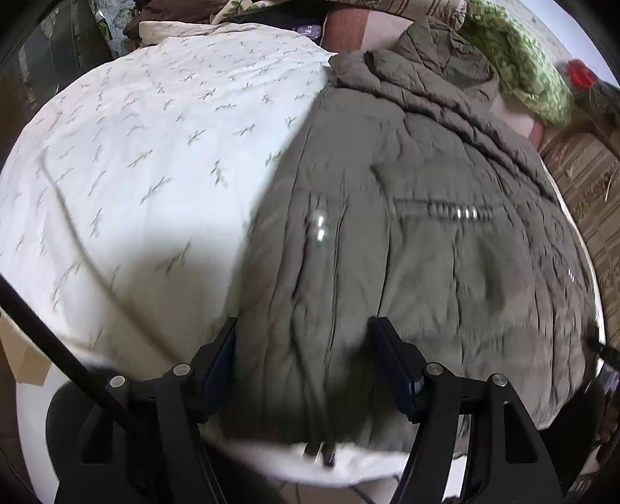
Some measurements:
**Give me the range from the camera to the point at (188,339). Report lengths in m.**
0.108 m

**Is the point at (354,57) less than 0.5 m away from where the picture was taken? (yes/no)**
yes

